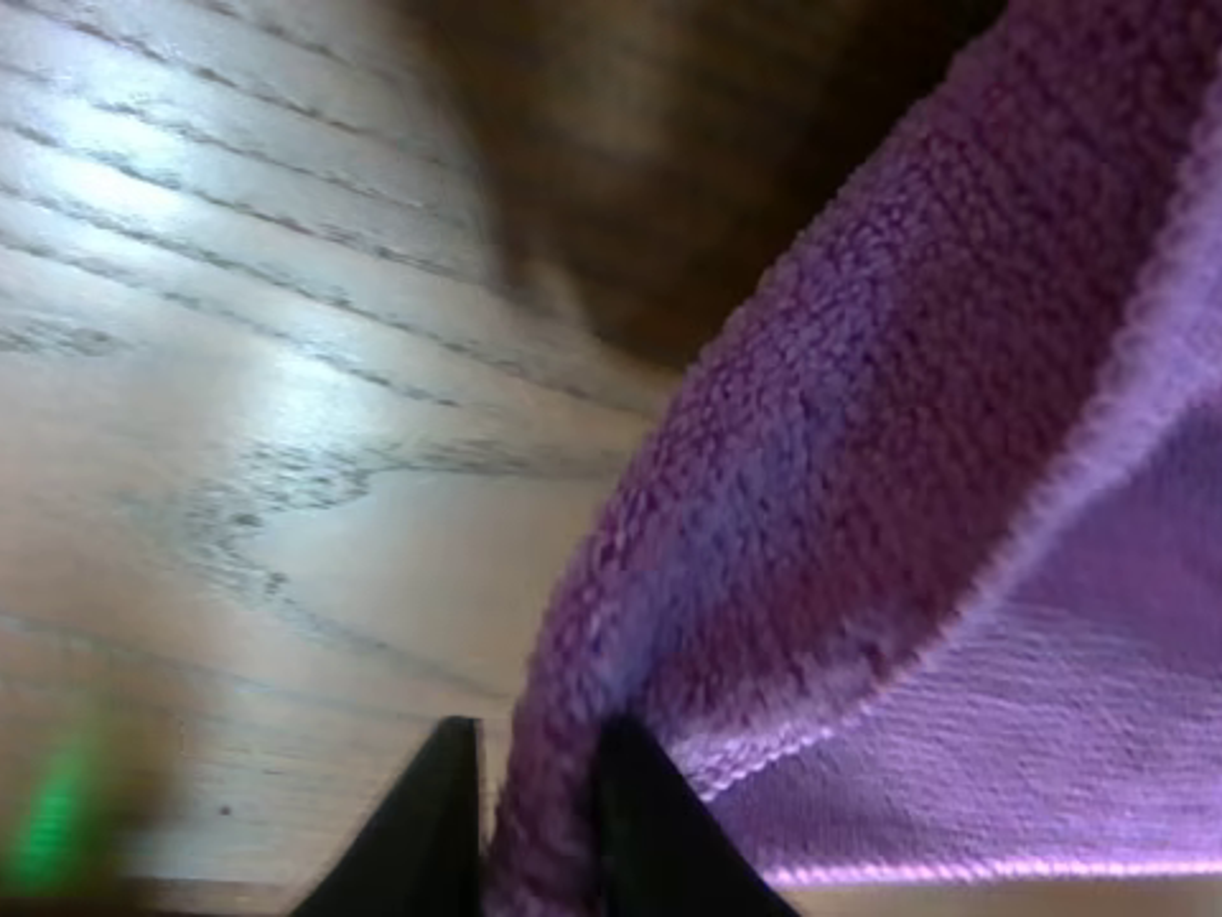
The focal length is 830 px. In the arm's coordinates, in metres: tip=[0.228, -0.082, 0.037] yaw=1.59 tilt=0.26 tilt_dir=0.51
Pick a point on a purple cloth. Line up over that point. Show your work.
Purple cloth: pixel (945, 597)
Going straight down, the gripper lands at: (482, 472)
Error right in the image: about 0.064 m
Error up in the image: about -0.004 m
Image right, in the arm's axes = (cos(yaw), sin(yaw)) = (cos(1.59), sin(1.59)) = (-0.019, 1.000)
Image up, in the arm's axes = (-sin(yaw), cos(yaw)) = (-1.000, -0.019)
Move = error right * image right + error up * image up = 0.064 * (-0.019, 1.000) + (-0.004) * (-1.000, -0.019) = (0.003, 0.064) m
Goal = tip + move = (0.228, -0.082) + (0.003, 0.064) = (0.231, -0.018) m
Distance to move = sqrt(0.003^2 + 0.064^2) = 0.064 m
Lined up before the move (within 0.02 m)? 0.064 >= 0.02, so no
